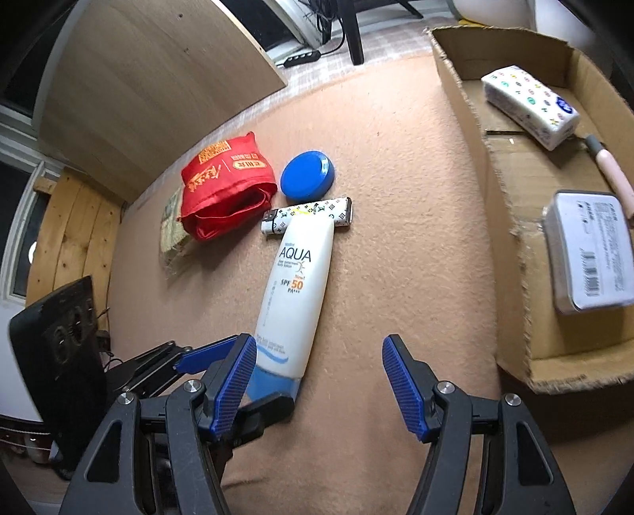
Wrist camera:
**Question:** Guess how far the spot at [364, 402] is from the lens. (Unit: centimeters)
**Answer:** Around 14.7 cm.

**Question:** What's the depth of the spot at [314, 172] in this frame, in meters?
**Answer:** It's about 0.194 m away.

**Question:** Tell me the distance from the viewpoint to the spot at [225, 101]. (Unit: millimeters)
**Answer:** That's 300 mm.

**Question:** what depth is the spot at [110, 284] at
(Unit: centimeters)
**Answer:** Approximately 48.9 cm.

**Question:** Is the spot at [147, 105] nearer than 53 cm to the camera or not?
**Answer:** yes

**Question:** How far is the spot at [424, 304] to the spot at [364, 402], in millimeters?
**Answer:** Around 77 mm, point to point.

